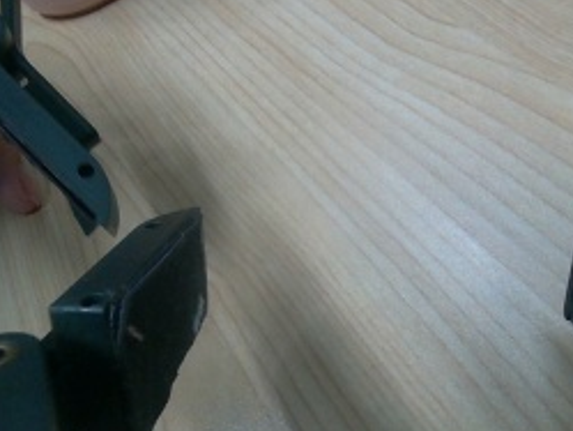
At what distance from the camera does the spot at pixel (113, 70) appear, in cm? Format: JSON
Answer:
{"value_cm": 20.8}
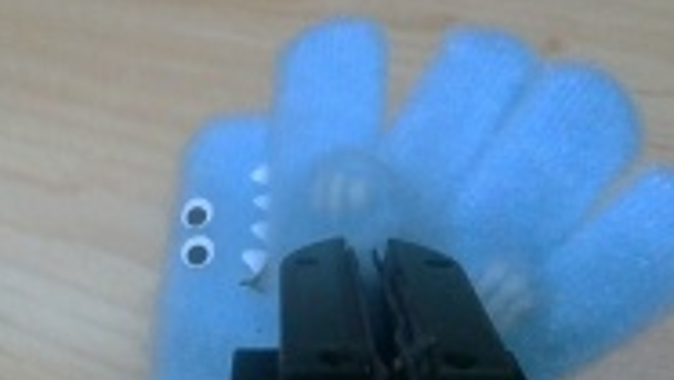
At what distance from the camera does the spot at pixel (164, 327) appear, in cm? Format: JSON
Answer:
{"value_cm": 19.1}
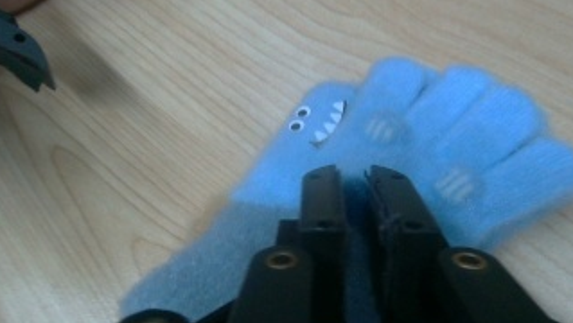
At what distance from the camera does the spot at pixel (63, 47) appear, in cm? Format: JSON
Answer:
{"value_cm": 19.5}
